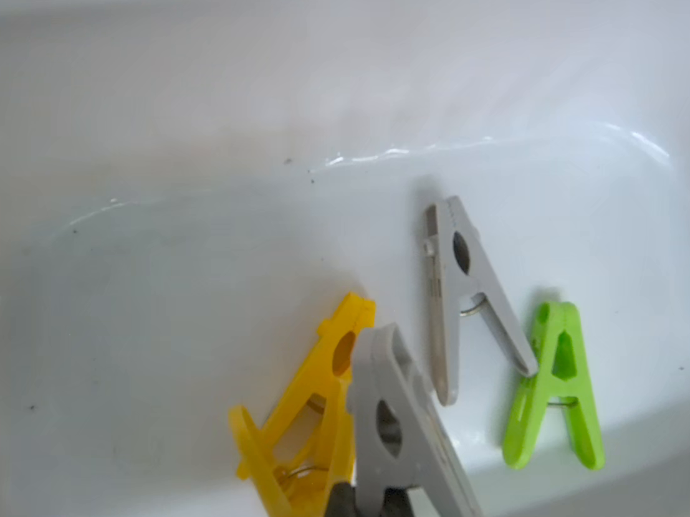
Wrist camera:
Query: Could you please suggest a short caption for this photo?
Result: Colorful plastic clips in a container
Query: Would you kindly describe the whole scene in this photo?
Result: Several plastic clothespin-style clips in yellow, gray and bright green are seen from above in a smooth white container. A gray clip in the foreground rises toward the camera at the bottom of the view, partly covering the yellow ones. Much of the container's left side is empty apart from a few small dark specks.
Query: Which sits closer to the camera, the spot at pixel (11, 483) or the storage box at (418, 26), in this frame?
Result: storage box at (418, 26)
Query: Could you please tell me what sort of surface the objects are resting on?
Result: They are resting on the smooth, shiny white bottom of a container with rounded corners.
